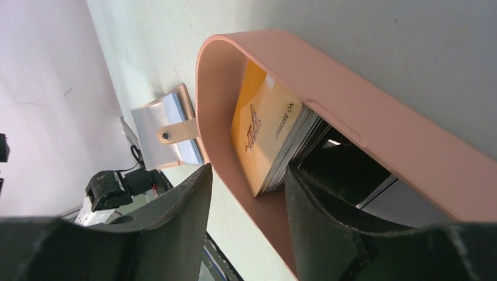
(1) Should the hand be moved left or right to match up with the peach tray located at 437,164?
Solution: right
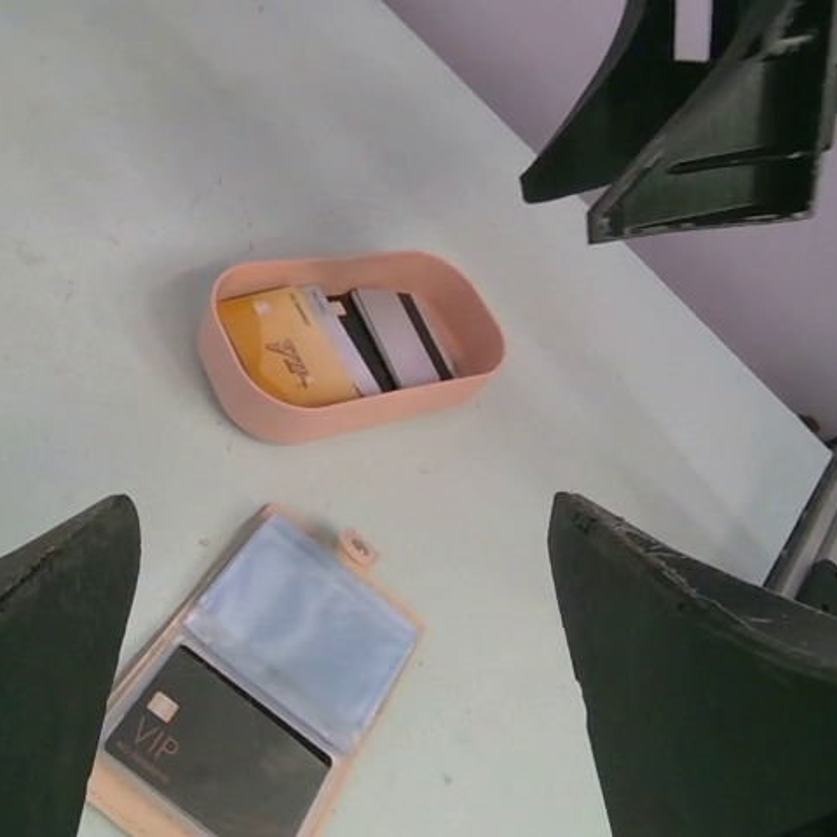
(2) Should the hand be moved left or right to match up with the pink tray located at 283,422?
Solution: left
